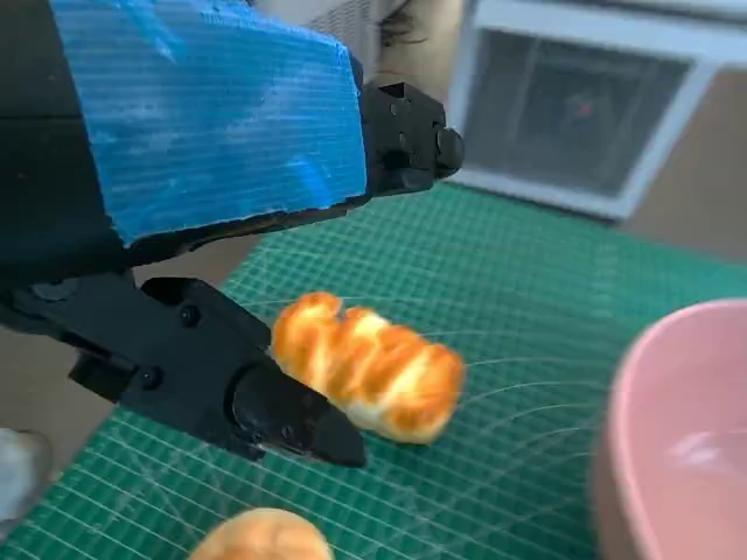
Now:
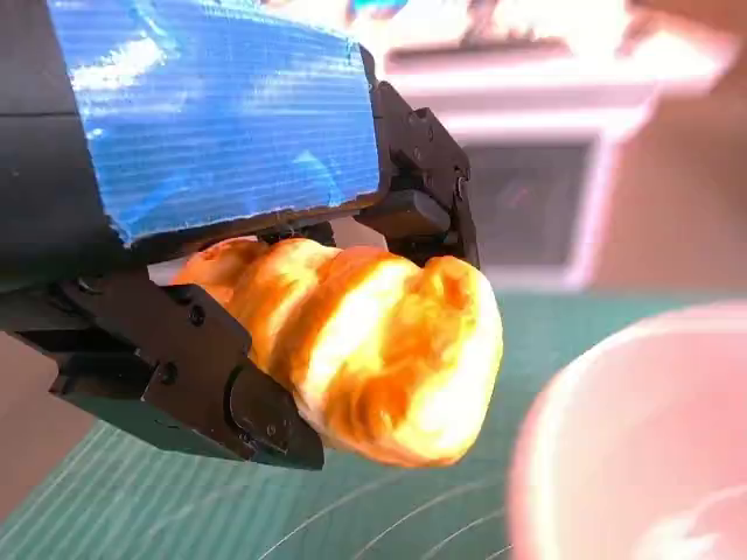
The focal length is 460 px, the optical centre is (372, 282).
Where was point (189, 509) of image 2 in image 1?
hidden
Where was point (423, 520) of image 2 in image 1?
[508, 398]
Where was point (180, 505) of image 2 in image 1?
hidden
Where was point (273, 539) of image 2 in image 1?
hidden
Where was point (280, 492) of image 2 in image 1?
hidden
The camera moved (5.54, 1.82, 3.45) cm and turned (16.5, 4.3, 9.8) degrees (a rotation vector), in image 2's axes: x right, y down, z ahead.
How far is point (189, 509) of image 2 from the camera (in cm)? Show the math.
In image 1: hidden, so can't triangulate
Estimated depth ≈ 23.0 cm
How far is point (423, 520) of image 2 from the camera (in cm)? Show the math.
In image 1: (508, 398)
Lens distortion: small
Corrected for the turn = (508, 398) rotated by (-16.5, -4.3, -9.8) degrees = (516, 523)
Disparity in x = 516 - 423 = 93 px
Pixels from centre = 516 - 372 = 144 px
Depth = (focal length · move right - pixels from centre · move ahead) / disparity = (460 · 5.54 - 144 · 3.45) / 93 = (2548.4 - 496.8) / 93 = 2051.6 / 93 = 22.1 cm
